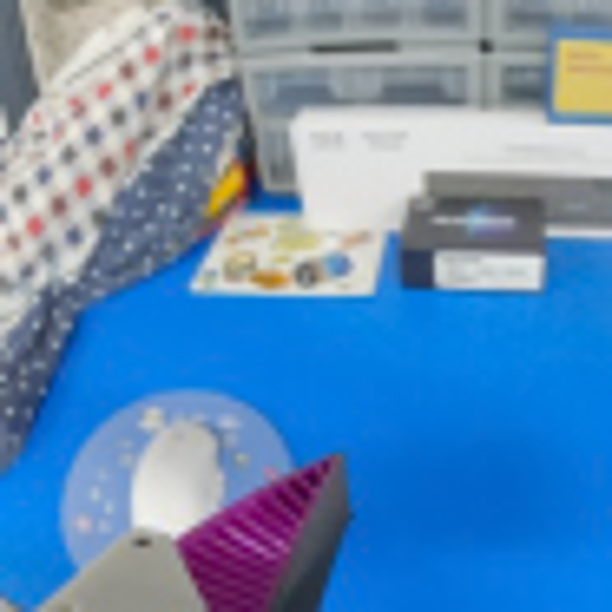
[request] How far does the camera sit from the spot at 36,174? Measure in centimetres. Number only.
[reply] 57.7
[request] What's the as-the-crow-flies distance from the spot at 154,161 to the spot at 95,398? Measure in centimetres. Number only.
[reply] 26.6
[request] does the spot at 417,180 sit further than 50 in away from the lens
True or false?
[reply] False.
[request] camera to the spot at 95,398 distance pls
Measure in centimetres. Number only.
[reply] 54.6
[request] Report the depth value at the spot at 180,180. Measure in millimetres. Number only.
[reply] 641
